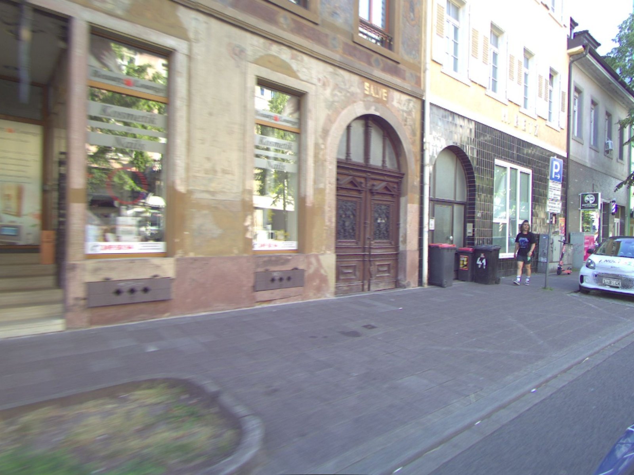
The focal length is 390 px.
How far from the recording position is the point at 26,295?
5.24 metres

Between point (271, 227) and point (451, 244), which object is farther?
point (451, 244)

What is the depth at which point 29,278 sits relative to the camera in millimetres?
5531

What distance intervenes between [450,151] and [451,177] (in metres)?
0.69

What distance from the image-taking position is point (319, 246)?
7601 mm

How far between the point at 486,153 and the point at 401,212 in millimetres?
4058

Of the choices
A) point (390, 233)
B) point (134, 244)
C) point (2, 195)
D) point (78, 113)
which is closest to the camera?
point (78, 113)

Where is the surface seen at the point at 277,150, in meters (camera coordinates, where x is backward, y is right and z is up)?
(-8.61, -0.85, 1.83)

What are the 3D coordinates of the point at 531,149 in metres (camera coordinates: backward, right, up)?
(-13.64, 7.57, 2.97)

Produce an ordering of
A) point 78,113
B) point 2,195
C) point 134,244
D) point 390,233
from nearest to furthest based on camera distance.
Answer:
point 78,113, point 134,244, point 2,195, point 390,233

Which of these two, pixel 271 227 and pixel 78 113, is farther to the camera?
pixel 271 227

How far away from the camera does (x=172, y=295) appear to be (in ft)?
18.9

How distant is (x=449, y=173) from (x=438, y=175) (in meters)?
0.59

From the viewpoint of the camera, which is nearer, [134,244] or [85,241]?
[85,241]

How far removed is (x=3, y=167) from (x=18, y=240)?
1251 mm

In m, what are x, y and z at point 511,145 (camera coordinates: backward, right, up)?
(-12.56, 6.29, 2.85)

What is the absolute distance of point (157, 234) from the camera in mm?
6024

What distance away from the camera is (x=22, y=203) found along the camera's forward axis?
7229 mm

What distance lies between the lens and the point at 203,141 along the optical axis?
606 centimetres

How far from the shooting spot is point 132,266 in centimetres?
543

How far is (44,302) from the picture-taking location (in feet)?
17.1

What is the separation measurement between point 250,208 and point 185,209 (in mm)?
1794

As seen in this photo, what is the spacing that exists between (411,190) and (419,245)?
51.5 inches
